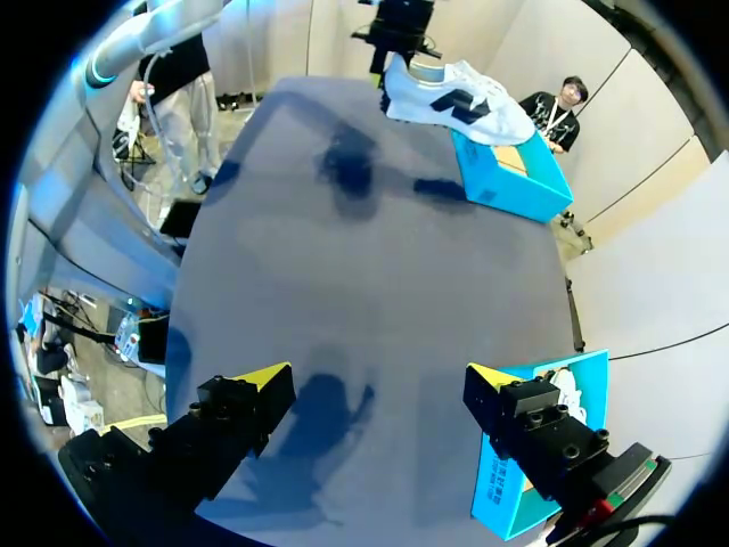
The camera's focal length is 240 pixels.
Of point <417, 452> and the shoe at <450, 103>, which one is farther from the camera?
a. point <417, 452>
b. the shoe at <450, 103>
a. point <417, 452>

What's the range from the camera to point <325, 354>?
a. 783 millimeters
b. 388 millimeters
b. 388 millimeters

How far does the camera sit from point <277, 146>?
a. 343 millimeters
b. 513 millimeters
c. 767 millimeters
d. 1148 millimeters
b. 513 millimeters

